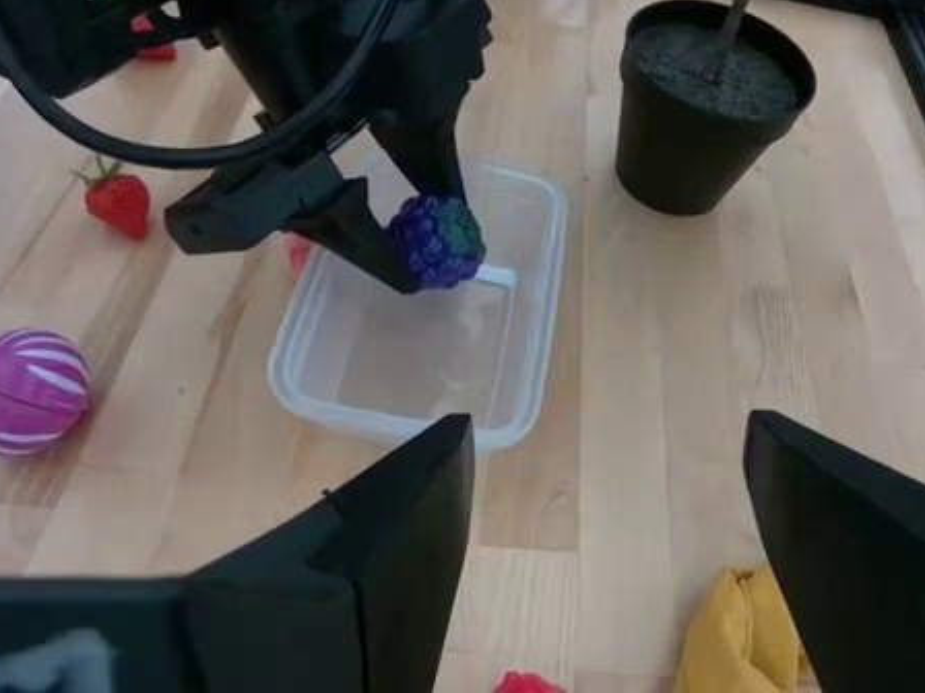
From the point of view of a person staring straight into this camera, is the red strawberry at [116, 190] toward their left or right?
Right
Which side edge of the image is the striped magenta fruit at [19, 392] not close to, right or left?
Right
